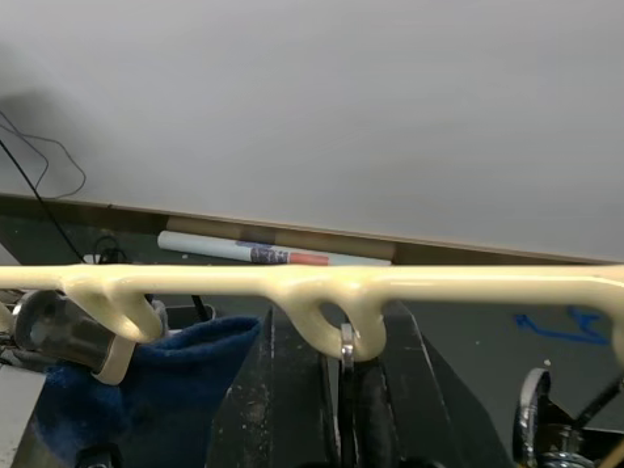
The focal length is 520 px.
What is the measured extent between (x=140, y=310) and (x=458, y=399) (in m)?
0.05

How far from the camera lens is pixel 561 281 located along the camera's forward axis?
0.06m

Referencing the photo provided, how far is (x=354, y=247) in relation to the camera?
1.15 metres

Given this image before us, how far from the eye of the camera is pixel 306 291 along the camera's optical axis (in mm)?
70

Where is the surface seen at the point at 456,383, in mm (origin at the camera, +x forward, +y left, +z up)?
(69, -19, -20)

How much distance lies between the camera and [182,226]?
1.26 meters

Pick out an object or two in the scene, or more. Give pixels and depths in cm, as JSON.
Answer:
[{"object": "clip", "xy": [348, 370], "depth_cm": 7.1}]

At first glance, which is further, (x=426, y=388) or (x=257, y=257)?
(x=257, y=257)

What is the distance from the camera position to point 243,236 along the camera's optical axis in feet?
4.00

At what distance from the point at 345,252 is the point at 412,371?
1.09m

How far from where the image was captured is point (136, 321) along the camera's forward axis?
7.8 cm

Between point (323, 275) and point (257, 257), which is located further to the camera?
point (257, 257)

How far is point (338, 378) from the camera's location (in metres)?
0.07

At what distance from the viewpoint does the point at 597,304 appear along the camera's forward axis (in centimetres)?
6.5

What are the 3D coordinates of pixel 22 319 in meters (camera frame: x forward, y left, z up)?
(0.094, 0.055, -0.016)
